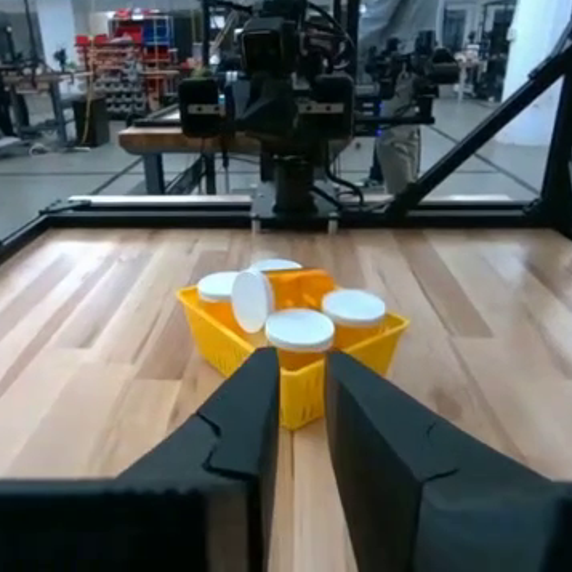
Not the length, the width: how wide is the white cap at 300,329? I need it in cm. 4.3 cm
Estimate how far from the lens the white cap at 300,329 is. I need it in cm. 33.7 cm
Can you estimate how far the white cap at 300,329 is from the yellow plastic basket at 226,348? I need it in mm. 61 mm
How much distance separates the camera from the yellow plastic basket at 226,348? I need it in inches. 14.5 in
